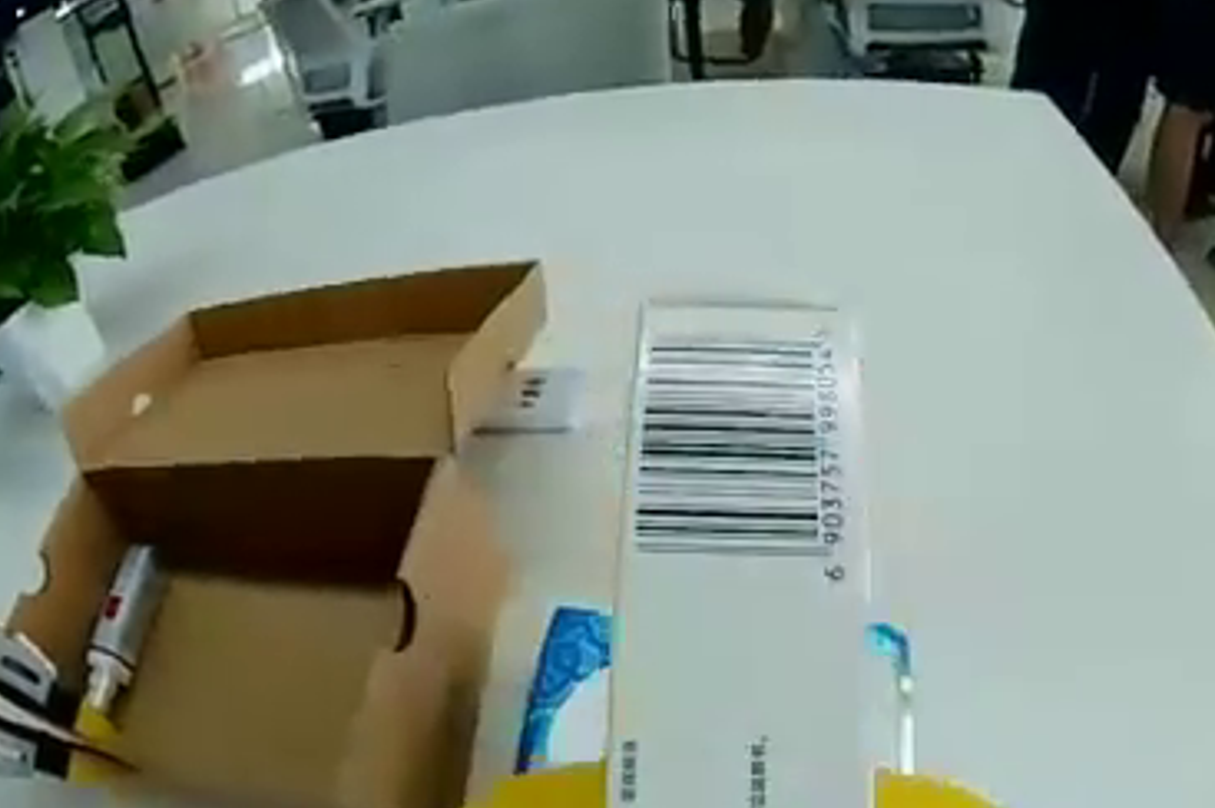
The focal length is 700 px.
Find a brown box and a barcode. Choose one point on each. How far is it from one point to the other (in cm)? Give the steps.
Brown box: pixel (273, 518), depth ≈ 28.6 cm
Barcode: pixel (736, 445), depth ≈ 8.7 cm
Offset in the image plane ≈ 20.5 cm
Depth offset = 28.6 - 8.7 = 19.9 cm
Total distance = √(offset in the image plane² + depth offset²) = √(20.5² + 19.9²) = 28.6 cm
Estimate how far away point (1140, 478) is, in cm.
28.1
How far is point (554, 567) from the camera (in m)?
0.302
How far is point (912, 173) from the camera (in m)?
0.472
